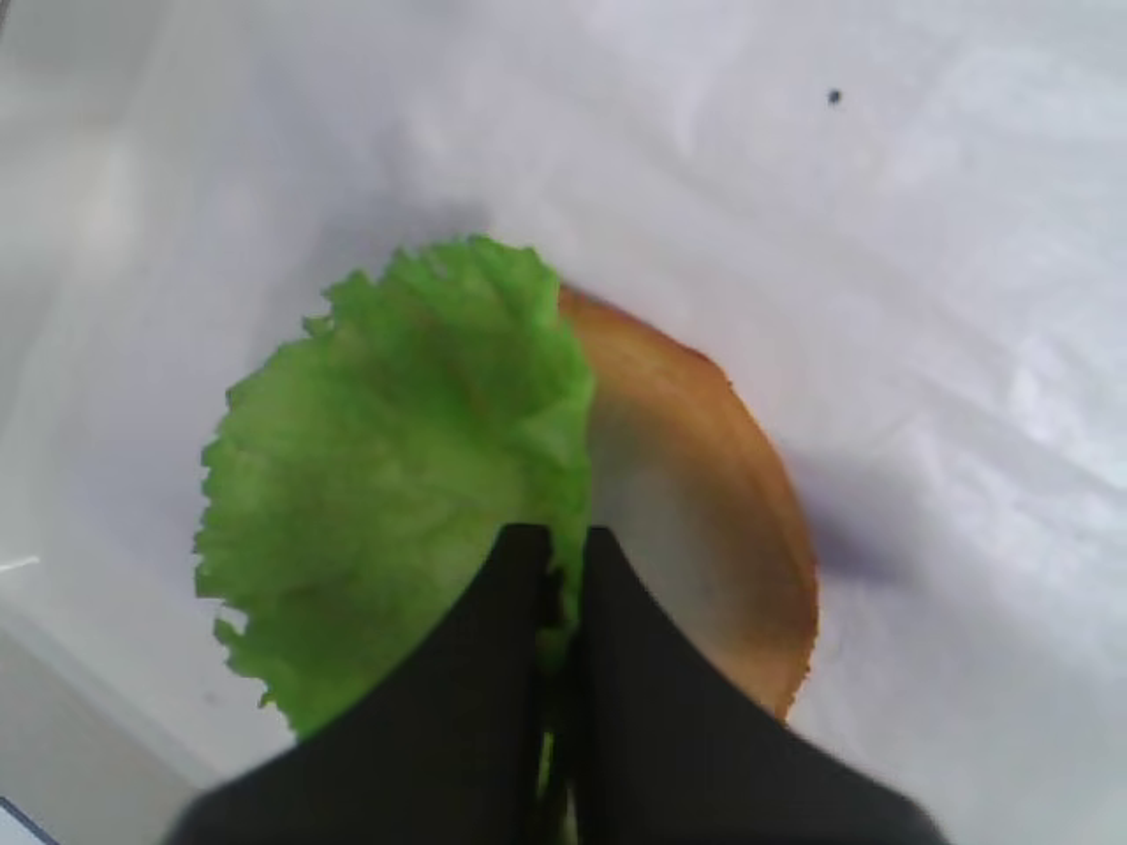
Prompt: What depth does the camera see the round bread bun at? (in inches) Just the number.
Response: 5.4

